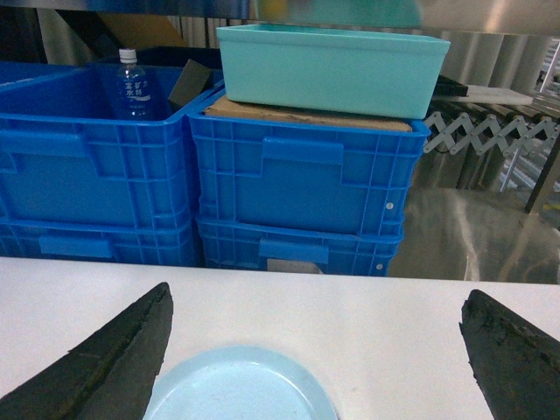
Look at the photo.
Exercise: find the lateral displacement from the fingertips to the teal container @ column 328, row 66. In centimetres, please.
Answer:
It comes to 4.4 cm right.
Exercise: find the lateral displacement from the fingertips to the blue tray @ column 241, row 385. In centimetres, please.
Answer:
It comes to 5.5 cm left.
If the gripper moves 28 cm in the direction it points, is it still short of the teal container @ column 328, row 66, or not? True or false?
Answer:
true
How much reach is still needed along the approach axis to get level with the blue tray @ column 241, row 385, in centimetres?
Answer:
That'd be 14.3 cm.
